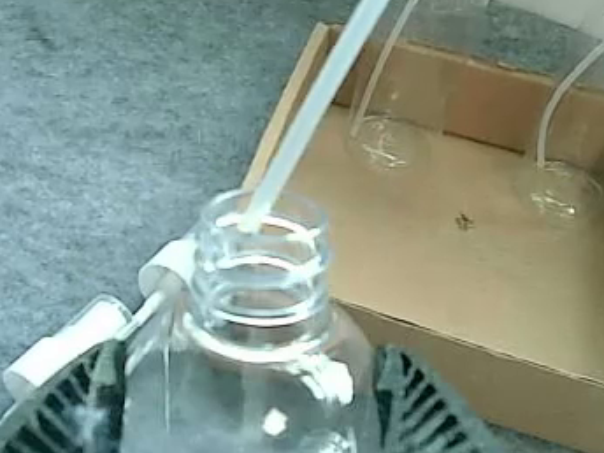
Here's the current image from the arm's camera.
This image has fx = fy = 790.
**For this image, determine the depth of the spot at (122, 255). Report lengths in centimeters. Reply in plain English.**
The spot at (122, 255) has a depth from the camera of 29.7 centimeters.

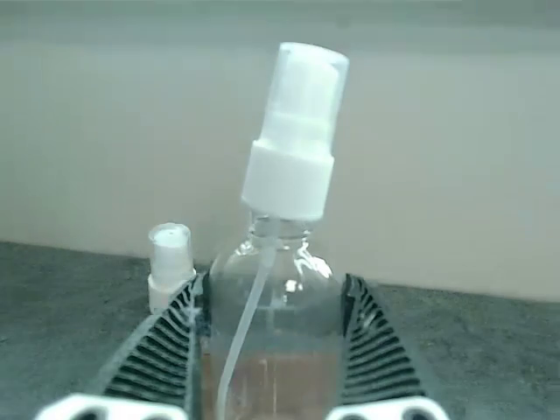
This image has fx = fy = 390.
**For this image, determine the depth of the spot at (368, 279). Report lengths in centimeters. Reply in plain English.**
The spot at (368, 279) has a depth from the camera of 36.9 centimeters.

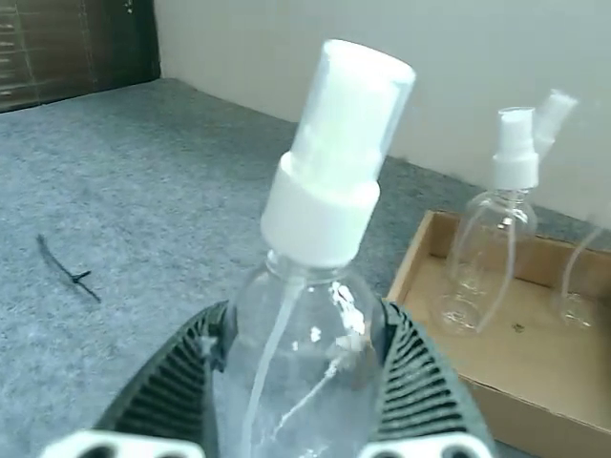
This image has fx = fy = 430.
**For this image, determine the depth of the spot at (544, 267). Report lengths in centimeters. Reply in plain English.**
The spot at (544, 267) has a depth from the camera of 32.2 centimeters.

